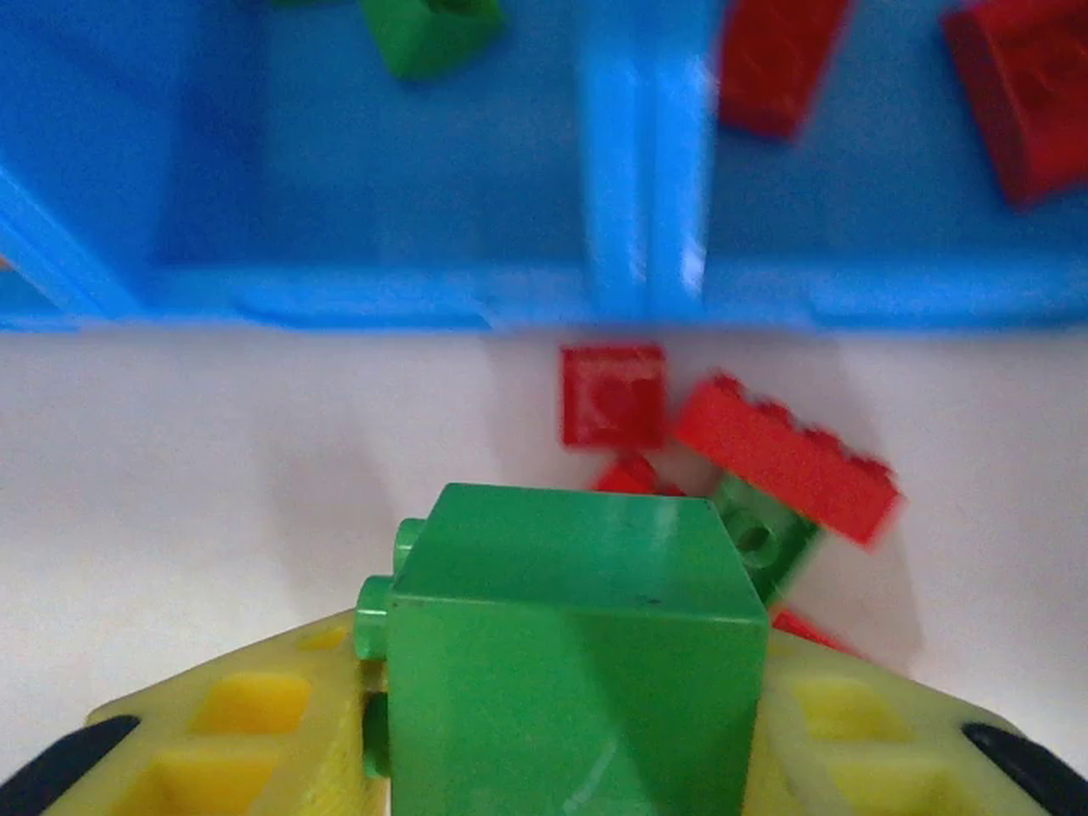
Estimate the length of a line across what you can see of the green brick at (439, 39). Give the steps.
Real size: about 3.8 cm
Edge pixels: (376, 39), (492, 39)
Apparent size = 492 - 376 = 116 px
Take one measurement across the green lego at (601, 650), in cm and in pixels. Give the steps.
Real size: about 4.3 cm
Edge pixels: (357, 650), (764, 650)
Apparent size = 764 - 357 = 407 px
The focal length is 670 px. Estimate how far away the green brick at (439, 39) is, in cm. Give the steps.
Distance from the camera = focal length * real size / apparent size = 670 * 3.8 / 116 = 21.9 cm
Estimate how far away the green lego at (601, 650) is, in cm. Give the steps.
Distance from the camera = focal length * real size / apparent size = 670 * 4.3 / 407 = 7.1 cm
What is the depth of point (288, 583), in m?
0.243
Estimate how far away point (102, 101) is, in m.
0.172
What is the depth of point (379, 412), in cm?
23.7
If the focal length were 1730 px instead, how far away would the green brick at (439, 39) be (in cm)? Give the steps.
Distance from the camera = focal length * real size / apparent size = 1730 * 3.8 / 116 = 56.7 cm
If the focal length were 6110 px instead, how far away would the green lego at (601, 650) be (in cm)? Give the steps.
Distance from the camera = focal length * real size / apparent size = 6110 * 4.3 / 407 = 64.6 cm
